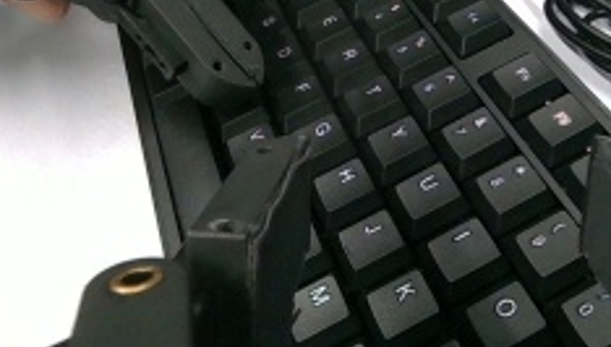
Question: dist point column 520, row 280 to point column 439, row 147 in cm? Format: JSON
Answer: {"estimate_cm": 4.4}

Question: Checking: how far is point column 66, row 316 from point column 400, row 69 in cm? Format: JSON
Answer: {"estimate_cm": 12.7}

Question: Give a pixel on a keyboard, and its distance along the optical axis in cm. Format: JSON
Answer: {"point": [413, 82], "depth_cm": 17.3}

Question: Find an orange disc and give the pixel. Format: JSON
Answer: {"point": null}

